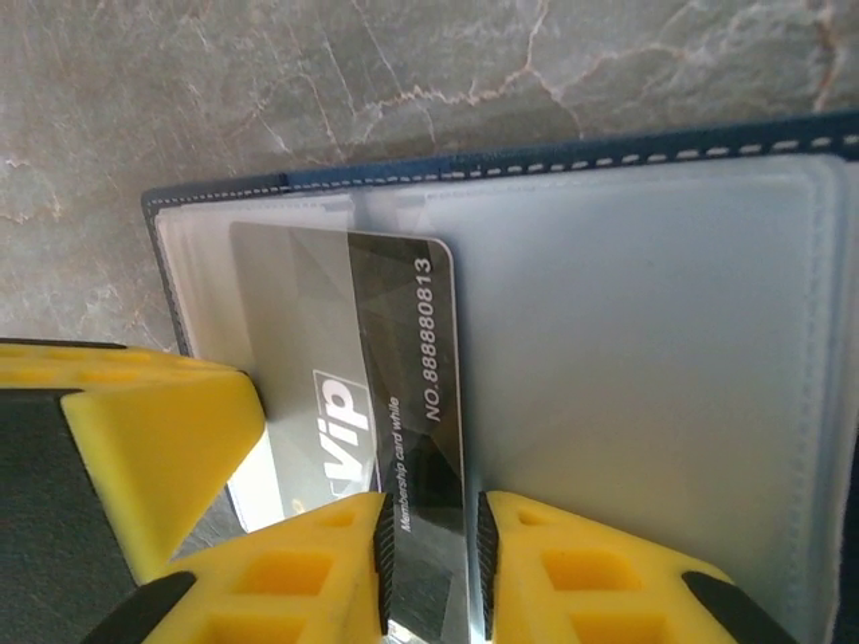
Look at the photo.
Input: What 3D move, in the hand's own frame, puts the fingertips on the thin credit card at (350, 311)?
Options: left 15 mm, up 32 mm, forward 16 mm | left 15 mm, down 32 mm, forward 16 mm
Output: left 15 mm, up 32 mm, forward 16 mm
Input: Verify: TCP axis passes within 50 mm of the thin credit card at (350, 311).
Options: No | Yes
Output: Yes
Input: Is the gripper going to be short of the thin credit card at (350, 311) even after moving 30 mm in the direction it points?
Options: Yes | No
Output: No
